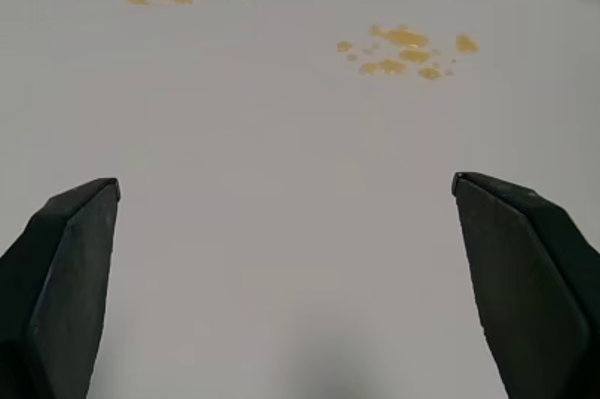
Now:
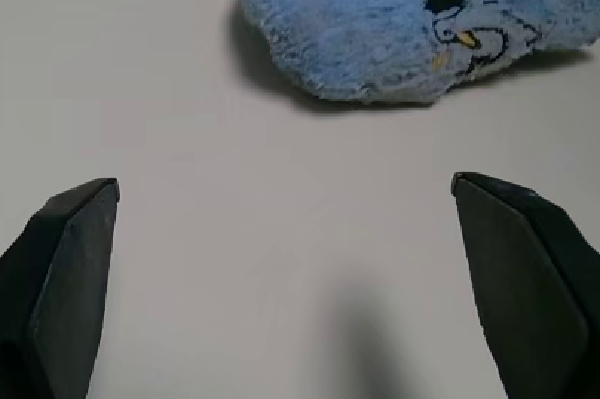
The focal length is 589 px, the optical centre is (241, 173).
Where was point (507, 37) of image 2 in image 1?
moved
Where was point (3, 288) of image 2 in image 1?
on the gripper
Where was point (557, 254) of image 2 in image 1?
on the gripper
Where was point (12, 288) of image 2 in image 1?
on the gripper
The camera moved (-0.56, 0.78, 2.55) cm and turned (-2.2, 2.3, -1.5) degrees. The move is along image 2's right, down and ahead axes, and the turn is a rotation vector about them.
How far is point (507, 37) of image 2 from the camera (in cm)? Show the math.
In image 1: it moved, so can't triangulate
Depth ≈ 23.2 cm
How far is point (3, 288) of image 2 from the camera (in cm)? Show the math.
In image 1: it moves with the camera, so can't triangulate
Depth ≈ 8.3 cm
